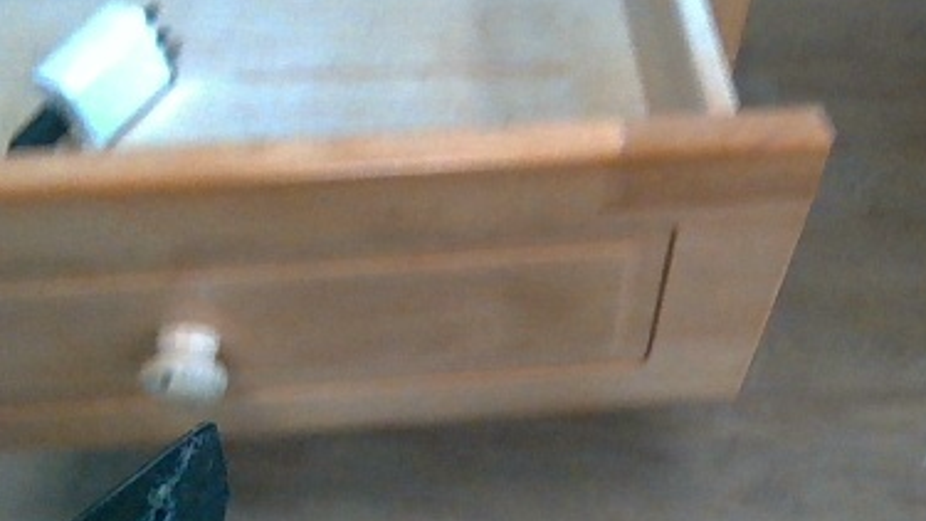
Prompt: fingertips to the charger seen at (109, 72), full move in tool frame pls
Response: left by 17.7 centimeters, down by 7.2 centimeters, forward by 29.1 centimeters

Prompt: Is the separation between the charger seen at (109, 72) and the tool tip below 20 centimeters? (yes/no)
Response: no

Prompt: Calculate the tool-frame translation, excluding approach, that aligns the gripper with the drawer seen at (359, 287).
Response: left by 5.9 centimeters, down by 8.9 centimeters

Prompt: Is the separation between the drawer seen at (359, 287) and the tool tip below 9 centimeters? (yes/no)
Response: no

